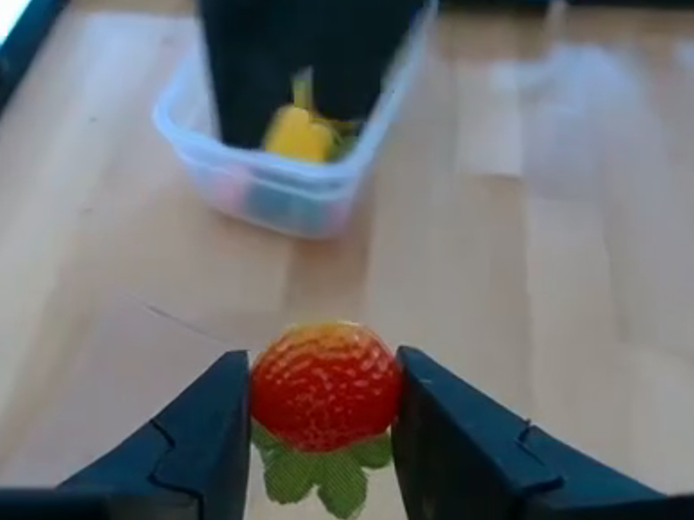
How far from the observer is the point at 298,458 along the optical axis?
0.098m

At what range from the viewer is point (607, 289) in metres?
0.352

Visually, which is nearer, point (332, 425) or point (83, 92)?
point (332, 425)

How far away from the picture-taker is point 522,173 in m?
0.398

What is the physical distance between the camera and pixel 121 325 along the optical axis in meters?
0.310

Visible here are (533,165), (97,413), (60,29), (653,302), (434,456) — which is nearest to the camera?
(434,456)

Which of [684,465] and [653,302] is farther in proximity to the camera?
[653,302]

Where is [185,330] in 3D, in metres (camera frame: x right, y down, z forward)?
(-0.088, 0.038, 0.306)

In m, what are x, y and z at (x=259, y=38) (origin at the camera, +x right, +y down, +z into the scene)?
(-0.025, -0.061, 0.160)

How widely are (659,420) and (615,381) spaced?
0.026m

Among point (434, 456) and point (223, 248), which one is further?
point (223, 248)

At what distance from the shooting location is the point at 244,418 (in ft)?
0.278

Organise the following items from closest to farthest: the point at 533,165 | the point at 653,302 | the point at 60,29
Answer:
the point at 653,302, the point at 533,165, the point at 60,29

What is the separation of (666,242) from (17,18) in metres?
0.504

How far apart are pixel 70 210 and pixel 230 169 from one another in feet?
0.460

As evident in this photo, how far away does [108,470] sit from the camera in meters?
0.060

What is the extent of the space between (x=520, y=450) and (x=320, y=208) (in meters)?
0.255

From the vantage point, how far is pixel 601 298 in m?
0.349

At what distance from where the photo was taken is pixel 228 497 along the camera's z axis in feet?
0.240

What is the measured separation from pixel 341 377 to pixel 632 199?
348 mm

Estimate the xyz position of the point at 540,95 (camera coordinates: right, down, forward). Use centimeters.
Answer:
(13.6, -11.7, 43.8)

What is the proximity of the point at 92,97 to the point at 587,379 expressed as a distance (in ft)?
1.277

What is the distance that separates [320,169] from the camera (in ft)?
0.932
